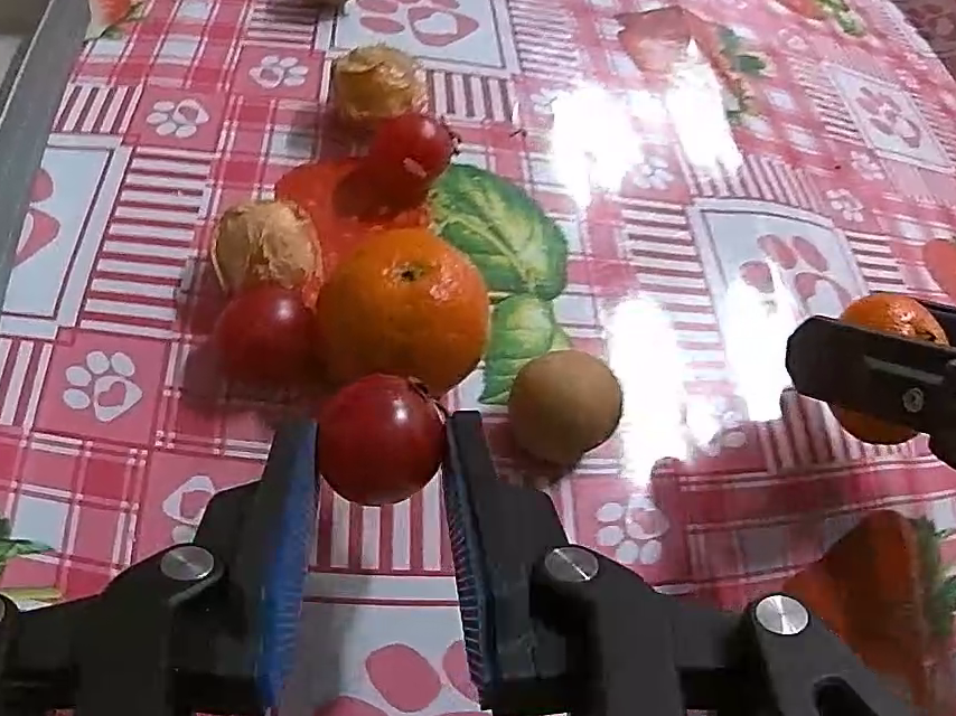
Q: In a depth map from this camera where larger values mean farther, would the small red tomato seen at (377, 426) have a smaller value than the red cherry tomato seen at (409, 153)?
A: yes
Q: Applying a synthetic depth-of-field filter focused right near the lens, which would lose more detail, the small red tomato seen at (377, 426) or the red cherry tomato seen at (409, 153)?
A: the red cherry tomato
